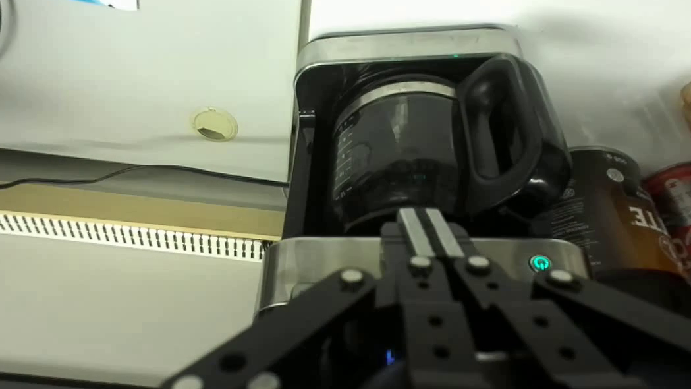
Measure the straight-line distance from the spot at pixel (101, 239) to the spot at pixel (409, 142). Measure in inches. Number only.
23.1

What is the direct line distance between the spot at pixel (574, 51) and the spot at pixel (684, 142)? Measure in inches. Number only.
6.9

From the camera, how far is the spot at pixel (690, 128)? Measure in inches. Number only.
17.8

